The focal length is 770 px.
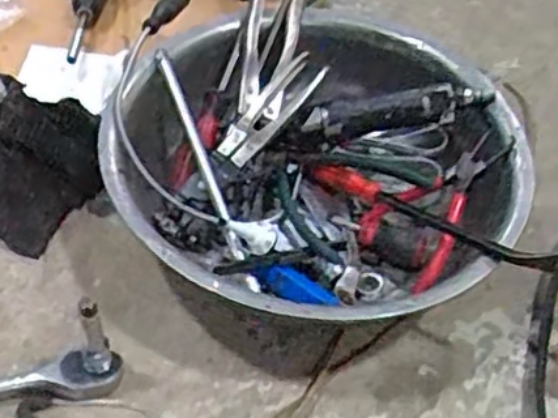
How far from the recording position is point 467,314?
2.331ft

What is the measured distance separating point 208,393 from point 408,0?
0.634 meters

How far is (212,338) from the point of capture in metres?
0.670

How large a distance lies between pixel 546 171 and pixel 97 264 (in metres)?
0.499

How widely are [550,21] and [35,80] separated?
0.693 m

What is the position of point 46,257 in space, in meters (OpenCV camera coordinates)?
(-0.215, 0.046, 0.707)

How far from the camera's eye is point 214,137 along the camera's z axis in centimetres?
74.9

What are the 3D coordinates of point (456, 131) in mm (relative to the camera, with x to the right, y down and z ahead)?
(168, -73, 743)

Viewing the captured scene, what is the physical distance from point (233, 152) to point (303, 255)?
4.61 inches

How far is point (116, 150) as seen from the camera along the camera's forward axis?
65.8 centimetres

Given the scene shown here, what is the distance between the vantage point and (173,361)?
65.1 cm

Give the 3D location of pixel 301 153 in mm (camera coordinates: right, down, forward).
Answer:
(21, -54, 768)

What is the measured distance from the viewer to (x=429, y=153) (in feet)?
2.504

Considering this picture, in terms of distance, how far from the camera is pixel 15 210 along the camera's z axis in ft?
2.356

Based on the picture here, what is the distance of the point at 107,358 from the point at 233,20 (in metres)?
0.375

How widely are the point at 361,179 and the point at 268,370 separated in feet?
0.692

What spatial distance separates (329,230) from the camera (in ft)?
2.414

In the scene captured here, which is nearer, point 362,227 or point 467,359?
point 467,359

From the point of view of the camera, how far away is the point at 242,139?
2.374 feet
